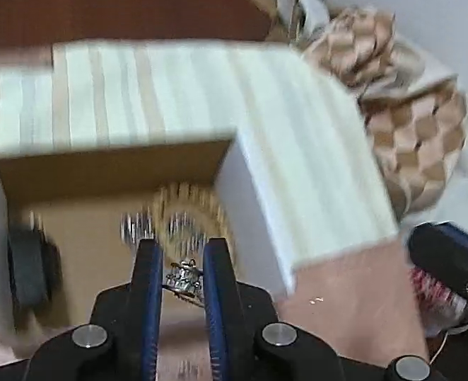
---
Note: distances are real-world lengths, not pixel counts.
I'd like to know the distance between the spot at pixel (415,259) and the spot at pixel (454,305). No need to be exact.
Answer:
25 inches
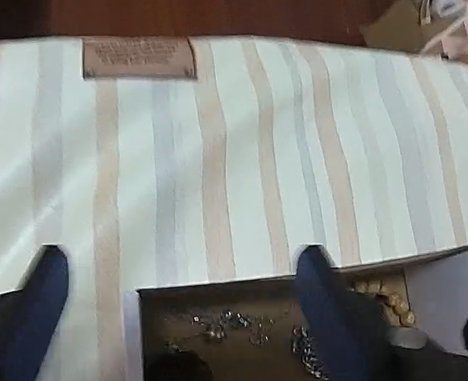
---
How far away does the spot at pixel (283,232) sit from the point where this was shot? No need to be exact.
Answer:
10 inches
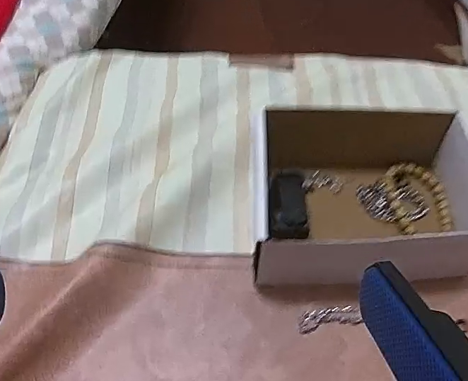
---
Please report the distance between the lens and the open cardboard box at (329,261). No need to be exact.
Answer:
11 inches
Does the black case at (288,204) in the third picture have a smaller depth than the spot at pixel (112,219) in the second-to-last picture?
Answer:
Nope
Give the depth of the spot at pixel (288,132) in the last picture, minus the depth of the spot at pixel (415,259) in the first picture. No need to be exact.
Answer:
7 inches
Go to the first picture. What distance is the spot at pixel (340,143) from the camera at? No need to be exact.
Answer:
17 inches
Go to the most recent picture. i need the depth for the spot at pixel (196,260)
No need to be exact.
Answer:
13 inches
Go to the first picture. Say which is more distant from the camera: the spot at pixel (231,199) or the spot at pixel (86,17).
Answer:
The spot at pixel (86,17)
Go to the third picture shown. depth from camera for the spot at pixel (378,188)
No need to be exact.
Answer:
15 inches
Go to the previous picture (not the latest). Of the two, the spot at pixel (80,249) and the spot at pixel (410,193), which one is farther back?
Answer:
The spot at pixel (410,193)
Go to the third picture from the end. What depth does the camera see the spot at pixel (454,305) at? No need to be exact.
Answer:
27 inches
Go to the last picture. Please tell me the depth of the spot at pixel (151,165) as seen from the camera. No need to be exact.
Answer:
15 inches
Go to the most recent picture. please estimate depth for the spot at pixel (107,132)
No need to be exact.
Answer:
16 inches
